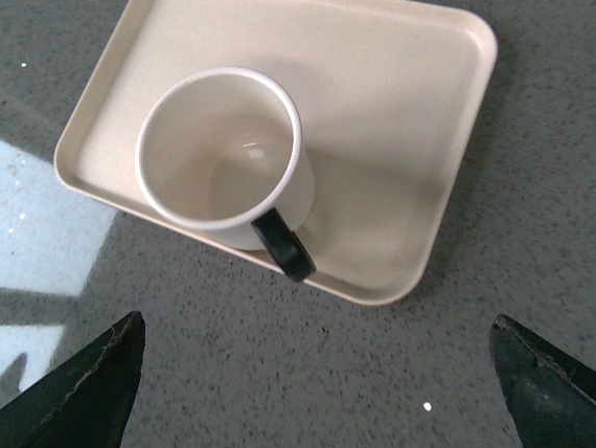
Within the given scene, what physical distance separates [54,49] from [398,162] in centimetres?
33.2

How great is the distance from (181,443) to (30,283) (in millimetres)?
176

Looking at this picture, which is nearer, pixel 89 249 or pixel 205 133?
pixel 205 133

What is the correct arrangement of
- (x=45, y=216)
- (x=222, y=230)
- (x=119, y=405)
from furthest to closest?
(x=45, y=216)
(x=222, y=230)
(x=119, y=405)

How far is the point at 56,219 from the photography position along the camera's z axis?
334 mm

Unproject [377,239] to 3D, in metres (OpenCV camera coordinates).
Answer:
(0.054, 0.010, 0.283)

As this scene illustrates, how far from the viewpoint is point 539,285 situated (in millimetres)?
259

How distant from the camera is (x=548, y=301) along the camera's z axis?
255 millimetres

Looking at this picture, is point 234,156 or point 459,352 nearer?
point 459,352

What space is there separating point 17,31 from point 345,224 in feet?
1.226

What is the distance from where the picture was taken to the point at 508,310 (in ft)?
0.848

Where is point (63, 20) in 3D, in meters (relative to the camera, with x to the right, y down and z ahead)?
(-0.223, -0.193, 0.388)

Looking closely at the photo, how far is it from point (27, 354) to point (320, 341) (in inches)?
8.89

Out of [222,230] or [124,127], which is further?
[124,127]

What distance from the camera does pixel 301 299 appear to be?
28.2cm

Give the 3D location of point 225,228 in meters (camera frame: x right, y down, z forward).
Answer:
(-0.038, 0.003, 0.214)

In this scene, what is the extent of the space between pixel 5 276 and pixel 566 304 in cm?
40.7

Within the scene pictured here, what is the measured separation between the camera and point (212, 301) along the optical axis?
29.2cm

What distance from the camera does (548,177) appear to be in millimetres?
274

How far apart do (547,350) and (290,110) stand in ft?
0.544

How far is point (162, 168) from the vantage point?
24.2 cm

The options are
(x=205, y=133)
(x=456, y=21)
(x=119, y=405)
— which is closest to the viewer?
(x=119, y=405)

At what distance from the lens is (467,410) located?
0.248 meters
